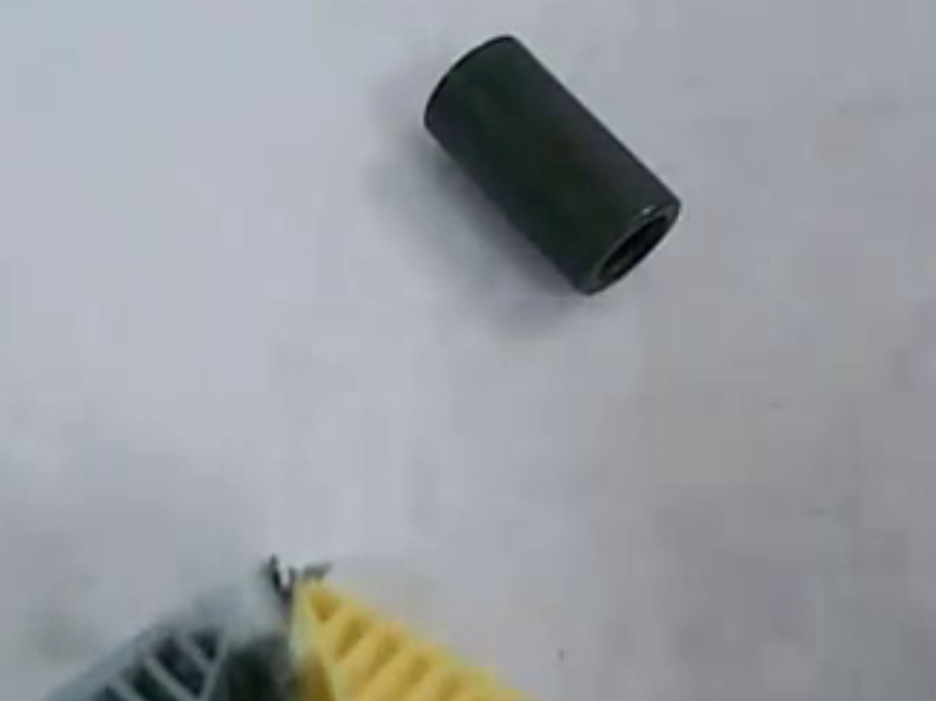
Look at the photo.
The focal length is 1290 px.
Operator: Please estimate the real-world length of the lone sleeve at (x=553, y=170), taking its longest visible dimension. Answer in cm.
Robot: Somewhere around 3.9 cm.
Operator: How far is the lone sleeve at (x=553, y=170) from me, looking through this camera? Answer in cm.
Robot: The depth is 17.9 cm.
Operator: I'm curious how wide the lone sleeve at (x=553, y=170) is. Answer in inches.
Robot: Probably around 0.7 in.
